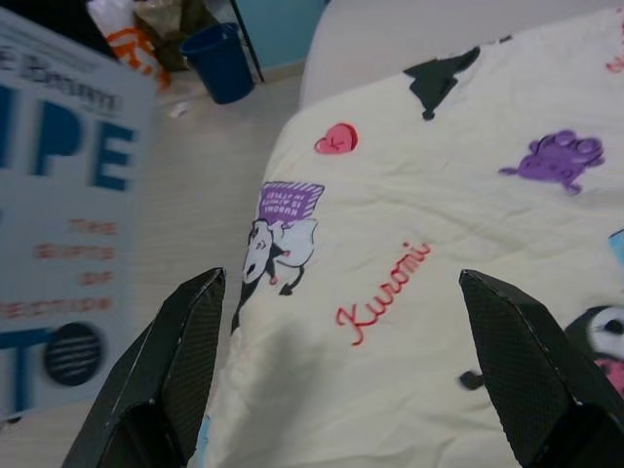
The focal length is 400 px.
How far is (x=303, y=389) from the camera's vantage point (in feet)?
1.268

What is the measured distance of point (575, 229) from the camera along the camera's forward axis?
422 mm

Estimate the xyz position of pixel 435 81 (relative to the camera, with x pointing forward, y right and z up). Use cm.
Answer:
(63.4, 19.5, 23.9)

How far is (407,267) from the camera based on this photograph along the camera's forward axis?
443 millimetres

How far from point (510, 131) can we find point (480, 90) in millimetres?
97

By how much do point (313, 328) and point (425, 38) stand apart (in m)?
0.679

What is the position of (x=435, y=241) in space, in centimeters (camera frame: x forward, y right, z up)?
(45.7, 14.0, -1.0)

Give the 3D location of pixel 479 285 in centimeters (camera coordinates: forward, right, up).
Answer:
(10.2, 4.3, -1.3)

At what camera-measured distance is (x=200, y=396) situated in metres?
0.084

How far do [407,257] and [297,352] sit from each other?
6.23 inches

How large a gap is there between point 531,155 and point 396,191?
0.174 metres

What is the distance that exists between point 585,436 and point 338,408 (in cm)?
32.1

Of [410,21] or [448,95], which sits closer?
[448,95]

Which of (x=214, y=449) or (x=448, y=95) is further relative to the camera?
(x=448, y=95)

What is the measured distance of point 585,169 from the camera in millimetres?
470

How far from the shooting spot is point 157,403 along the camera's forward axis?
67mm

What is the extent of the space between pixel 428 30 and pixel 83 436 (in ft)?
3.143

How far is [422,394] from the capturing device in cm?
34.8

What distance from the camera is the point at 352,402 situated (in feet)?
1.190

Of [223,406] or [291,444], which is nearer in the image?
[291,444]

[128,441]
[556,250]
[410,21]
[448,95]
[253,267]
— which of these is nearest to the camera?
[128,441]

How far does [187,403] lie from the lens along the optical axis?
0.254 ft

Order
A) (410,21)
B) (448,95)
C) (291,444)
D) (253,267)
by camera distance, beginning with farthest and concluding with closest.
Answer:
(410,21), (448,95), (253,267), (291,444)
